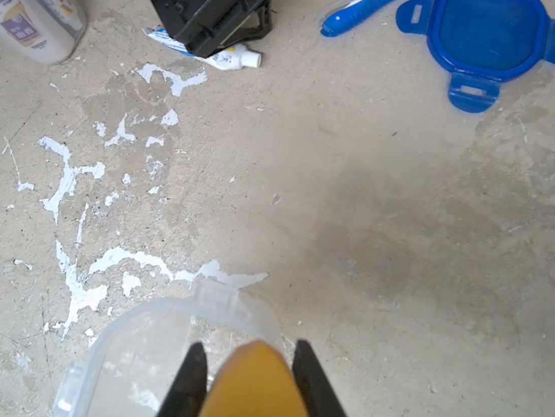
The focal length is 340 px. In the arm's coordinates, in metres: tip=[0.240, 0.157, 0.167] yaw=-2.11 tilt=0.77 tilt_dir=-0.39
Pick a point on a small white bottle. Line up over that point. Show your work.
Small white bottle: pixel (253, 416)
Spot straight below the gripper: (247, 361)
Offset right in the picture: about 0.005 m
Offset up in the picture: about -0.004 m
Picture right, in the arm's axes = (cos(yaw), sin(yaw)) = (cos(-2.11), sin(-2.11)) = (-0.513, -0.858)
Picture up, in the arm's axes = (-sin(yaw), cos(yaw)) = (0.858, -0.513)
Move = offset right * picture right + offset up * picture up = 0.005 * (-0.513, -0.858) + (-0.004) * (0.858, -0.513) = (-0.006, -0.002) m
Goal = tip + move = (0.240, 0.157) + (-0.006, -0.002) = (0.234, 0.155) m
Length of the move = sqrt((-0.006)^2 + (-0.002)^2) = 0.006 m
Lined up already (within 0.02 m)? 0.006 < 0.02, so yes
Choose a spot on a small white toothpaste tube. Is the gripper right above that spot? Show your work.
Small white toothpaste tube: pixel (236, 58)
Spot straight below the gripper: (247, 361)
Offset right in the picture: about -0.031 m
Offset up in the picture: about 0.186 m
Picture right, in the arm's axes = (cos(yaw), sin(yaw)) = (cos(-2.11), sin(-2.11)) = (-0.513, -0.858)
Picture up, in the arm's axes = (-sin(yaw), cos(yaw)) = (0.858, -0.513)
Move = offset right * picture right + offset up * picture up = -0.031 * (-0.513, -0.858) + 0.186 * (0.858, -0.513) = (0.175, -0.069) m
Goal = tip + move = (0.240, 0.157) + (0.175, -0.069) = (0.415, 0.088) m
Length of the move = sqrt(0.175^2 + (-0.069)^2) = 0.188 m
Lined up (within 0.02 m)? 0.188 >= 0.02, so no
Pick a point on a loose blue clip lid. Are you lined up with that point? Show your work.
Loose blue clip lid: pixel (488, 29)
Spot straight below the gripper: (247, 361)
Offset right in the picture: about 0.167 m
Offset up in the picture: about 0.196 m
Picture right, in the arm's axes = (cos(yaw), sin(yaw)) = (cos(-2.11), sin(-2.11)) = (-0.513, -0.858)
Picture up, in the arm's axes = (-sin(yaw), cos(yaw)) = (0.858, -0.513)
Move = offset right * picture right + offset up * picture up = 0.167 * (-0.513, -0.858) + 0.196 * (0.858, -0.513) = (0.082, -0.244) m
Goal = tip + move = (0.240, 0.157) + (0.082, -0.244) = (0.322, -0.087) m
Length of the move = sqrt(0.082^2 + (-0.244)^2) = 0.257 m
Lined up (within 0.02 m)? 0.257 >= 0.02, so no
